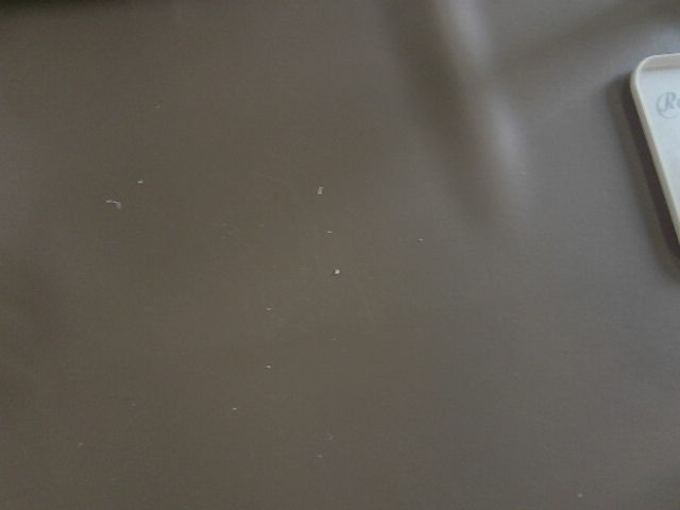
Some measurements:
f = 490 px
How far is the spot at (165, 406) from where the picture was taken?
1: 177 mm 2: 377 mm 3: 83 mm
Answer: 2
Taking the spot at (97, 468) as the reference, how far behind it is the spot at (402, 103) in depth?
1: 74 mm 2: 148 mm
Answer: 1
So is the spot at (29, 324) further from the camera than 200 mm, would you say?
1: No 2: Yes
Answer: 2
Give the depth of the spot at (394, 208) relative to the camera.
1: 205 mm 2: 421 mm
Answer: 2
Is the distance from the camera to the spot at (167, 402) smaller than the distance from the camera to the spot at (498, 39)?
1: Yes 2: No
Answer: 1
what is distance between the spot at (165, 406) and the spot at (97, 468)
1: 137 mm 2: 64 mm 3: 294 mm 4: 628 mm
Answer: 2
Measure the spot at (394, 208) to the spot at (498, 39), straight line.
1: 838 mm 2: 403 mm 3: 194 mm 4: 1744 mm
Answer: 3
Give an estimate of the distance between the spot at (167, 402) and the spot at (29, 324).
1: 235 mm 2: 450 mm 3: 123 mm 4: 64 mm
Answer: 3
